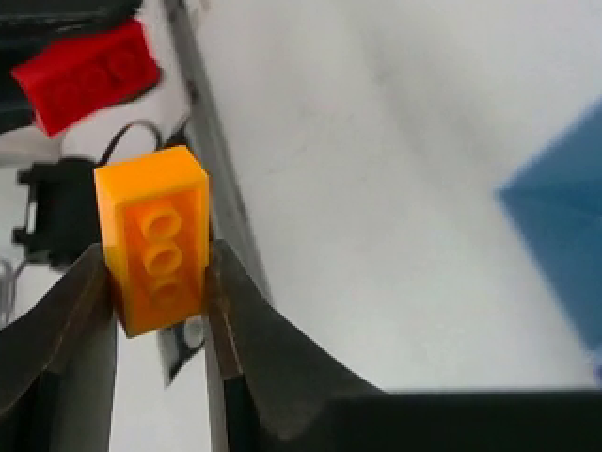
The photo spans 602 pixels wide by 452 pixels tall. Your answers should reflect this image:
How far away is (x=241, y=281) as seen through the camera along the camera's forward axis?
0.117 meters

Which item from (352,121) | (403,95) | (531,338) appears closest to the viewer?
(531,338)

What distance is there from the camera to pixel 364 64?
0.487 m

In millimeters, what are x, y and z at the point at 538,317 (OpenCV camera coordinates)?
(108, 41, 368)

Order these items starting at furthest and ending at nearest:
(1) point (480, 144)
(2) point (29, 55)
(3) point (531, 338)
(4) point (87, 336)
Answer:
(1) point (480, 144) > (3) point (531, 338) > (2) point (29, 55) > (4) point (87, 336)

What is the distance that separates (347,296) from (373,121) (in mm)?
110

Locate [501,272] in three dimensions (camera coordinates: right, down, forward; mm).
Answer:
(97, 22, 386)

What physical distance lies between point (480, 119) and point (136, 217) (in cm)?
32.2

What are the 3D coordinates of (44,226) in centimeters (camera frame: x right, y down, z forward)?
(-18.9, 0.1, 53.1)

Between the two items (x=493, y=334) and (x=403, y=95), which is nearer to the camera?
(x=493, y=334)

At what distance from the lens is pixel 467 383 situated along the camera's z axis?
1.297 ft

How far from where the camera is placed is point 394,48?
46.6 centimetres

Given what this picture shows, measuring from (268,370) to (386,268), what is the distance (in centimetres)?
36.8

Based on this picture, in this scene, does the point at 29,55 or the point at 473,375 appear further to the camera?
the point at 473,375

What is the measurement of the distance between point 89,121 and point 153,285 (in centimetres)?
78.1

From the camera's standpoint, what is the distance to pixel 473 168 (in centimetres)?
40.8

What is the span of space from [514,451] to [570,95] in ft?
1.177

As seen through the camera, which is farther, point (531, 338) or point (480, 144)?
point (480, 144)

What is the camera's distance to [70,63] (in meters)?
0.168

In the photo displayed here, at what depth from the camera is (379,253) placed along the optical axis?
45.6 centimetres

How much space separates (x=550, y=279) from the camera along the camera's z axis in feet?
0.922

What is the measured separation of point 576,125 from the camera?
28.0 cm

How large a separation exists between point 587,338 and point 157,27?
580mm
